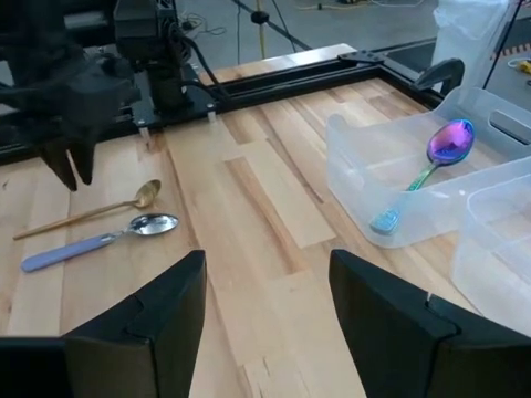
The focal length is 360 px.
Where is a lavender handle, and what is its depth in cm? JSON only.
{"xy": [59, 254], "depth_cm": 37.0}
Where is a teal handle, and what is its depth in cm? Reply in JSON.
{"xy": [383, 226], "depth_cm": 32.8}
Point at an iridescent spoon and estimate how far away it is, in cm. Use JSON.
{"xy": [449, 144], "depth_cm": 39.9}
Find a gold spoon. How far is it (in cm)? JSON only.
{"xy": [147, 192], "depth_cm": 42.1}
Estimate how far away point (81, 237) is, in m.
0.395
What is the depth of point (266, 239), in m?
0.369
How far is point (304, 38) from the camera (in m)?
3.208
